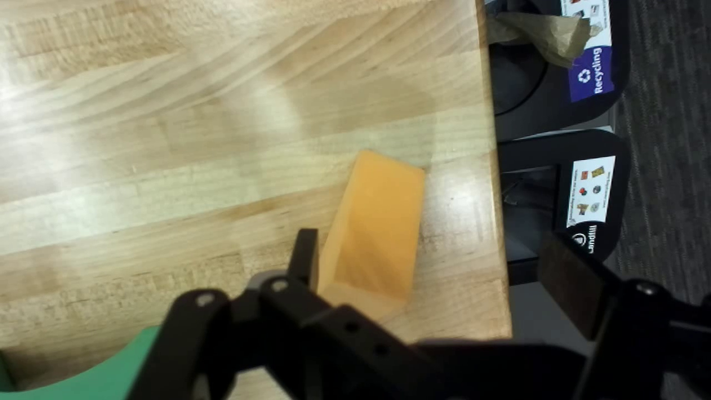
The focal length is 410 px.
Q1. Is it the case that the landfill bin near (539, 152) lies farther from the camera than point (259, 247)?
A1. yes

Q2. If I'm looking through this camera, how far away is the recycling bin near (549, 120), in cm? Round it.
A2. roughly 72 centimeters

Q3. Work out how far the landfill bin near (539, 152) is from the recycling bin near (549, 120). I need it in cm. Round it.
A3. roughly 6 centimeters

